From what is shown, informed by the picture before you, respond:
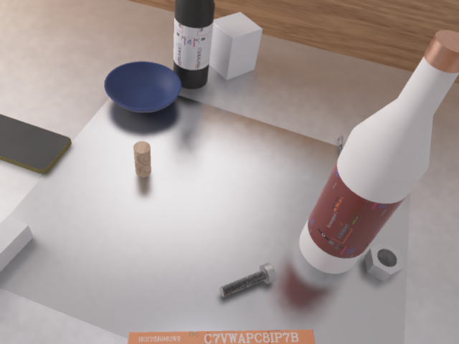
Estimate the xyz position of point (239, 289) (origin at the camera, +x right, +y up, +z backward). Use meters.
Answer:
(0.012, -0.133, -0.461)

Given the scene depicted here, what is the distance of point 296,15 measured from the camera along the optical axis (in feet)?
2.951

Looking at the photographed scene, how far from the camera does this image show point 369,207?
0.394m

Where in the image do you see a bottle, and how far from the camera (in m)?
(379, 164), 0.358 m

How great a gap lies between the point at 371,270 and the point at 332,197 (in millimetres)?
143

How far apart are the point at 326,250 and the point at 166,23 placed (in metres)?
0.571

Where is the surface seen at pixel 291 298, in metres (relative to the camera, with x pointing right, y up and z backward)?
(0.072, -0.147, -0.474)

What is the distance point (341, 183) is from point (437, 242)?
24.3cm

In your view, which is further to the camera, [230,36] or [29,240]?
[230,36]

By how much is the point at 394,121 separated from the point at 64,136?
44.1 centimetres

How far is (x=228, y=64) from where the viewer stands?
695 mm

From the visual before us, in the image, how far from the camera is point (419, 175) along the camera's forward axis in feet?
1.197

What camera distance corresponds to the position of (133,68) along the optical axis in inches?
26.53

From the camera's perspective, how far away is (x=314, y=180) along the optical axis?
596mm

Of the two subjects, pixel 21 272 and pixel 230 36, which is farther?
pixel 230 36

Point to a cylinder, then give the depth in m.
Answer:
(142, 158), 0.531 m

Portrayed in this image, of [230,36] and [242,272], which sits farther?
[230,36]

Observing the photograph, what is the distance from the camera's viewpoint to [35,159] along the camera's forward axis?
21.51 inches

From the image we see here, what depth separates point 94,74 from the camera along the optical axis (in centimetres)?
68.6
